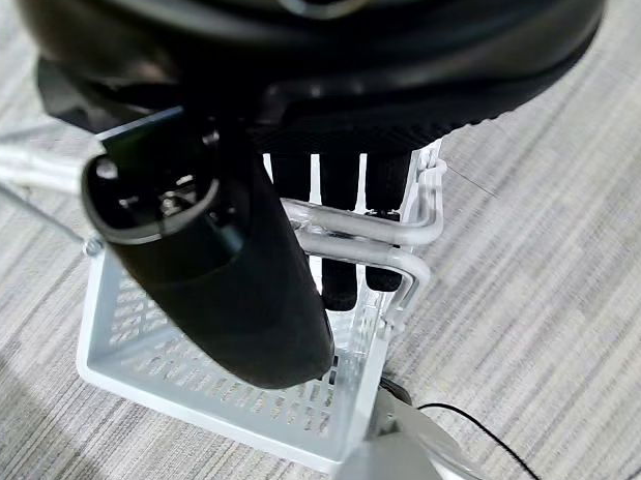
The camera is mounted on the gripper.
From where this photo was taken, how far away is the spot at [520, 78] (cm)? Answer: That's 5.7 centimetres.
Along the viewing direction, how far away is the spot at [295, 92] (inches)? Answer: About 2.1 inches from the camera.
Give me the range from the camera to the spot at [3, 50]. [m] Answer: It's about 0.861 metres away.
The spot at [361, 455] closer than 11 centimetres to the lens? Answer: No
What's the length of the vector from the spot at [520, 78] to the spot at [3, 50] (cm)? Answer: 131.9 centimetres or so.
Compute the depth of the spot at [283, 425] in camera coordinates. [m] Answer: 0.267 metres, roughly.
